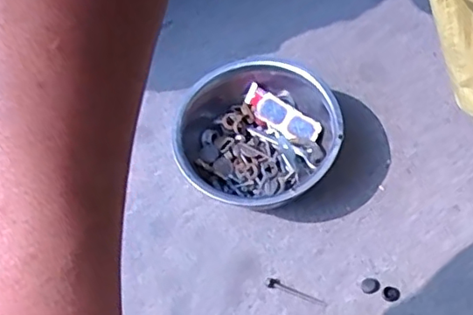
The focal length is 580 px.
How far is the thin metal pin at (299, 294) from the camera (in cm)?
62.7
